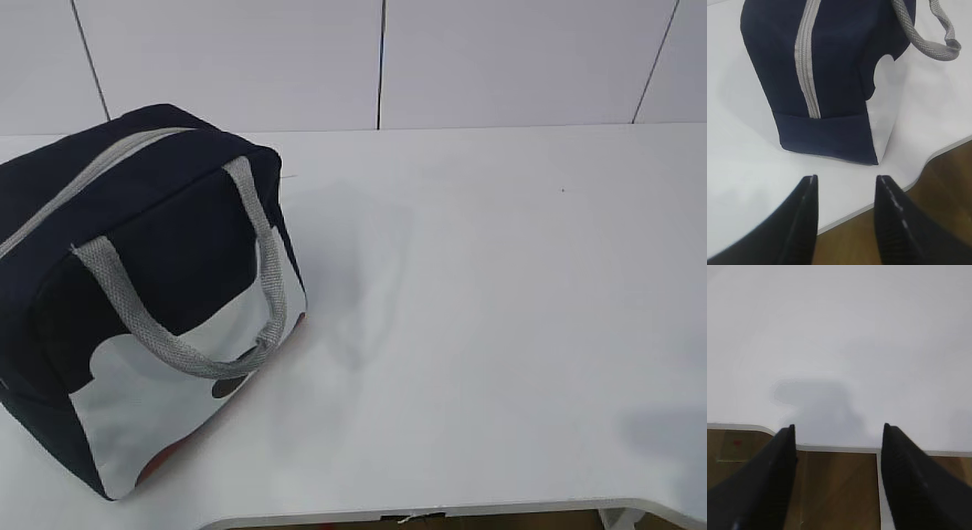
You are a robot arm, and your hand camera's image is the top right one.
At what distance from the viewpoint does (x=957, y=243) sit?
7.1 cm

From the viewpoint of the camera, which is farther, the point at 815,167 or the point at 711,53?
the point at 711,53

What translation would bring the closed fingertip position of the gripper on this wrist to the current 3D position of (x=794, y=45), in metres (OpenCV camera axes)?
(-0.041, -0.100, 0.103)

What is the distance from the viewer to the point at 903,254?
2.88 inches

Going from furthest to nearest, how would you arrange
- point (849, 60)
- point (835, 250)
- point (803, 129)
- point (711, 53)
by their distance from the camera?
point (835, 250) > point (711, 53) > point (803, 129) > point (849, 60)

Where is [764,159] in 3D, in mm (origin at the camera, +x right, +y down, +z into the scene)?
(-104, 38, 380)

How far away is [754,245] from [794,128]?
247mm

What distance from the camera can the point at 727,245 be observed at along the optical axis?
31.9 centimetres

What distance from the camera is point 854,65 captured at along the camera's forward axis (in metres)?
0.231

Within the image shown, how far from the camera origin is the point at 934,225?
0.264ft

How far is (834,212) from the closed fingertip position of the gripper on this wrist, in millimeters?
219

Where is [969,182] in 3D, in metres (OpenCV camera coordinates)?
(0.536, 0.206, 1.132)

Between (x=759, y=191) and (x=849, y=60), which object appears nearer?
(x=849, y=60)

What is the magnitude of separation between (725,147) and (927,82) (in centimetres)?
32.5

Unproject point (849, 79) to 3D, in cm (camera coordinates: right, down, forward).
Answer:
(0.9, -4.8, 24.1)

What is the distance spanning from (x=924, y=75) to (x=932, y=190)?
31.26 inches

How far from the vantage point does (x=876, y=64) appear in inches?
10.32

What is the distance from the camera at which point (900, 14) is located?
0.232 metres

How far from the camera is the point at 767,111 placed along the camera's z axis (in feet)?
1.411

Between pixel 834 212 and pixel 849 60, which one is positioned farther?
pixel 834 212

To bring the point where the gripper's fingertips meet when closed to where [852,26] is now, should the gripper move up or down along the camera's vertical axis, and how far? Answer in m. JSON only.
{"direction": "up", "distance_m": 0.112}

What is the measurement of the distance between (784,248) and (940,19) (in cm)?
31.6

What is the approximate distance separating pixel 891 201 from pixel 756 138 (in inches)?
13.34

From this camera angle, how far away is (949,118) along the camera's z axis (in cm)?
39.1

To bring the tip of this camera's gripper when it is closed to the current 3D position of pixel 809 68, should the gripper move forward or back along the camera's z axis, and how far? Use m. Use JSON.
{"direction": "forward", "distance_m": 0.110}

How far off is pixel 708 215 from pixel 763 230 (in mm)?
308

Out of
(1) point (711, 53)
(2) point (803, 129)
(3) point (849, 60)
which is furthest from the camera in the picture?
(1) point (711, 53)
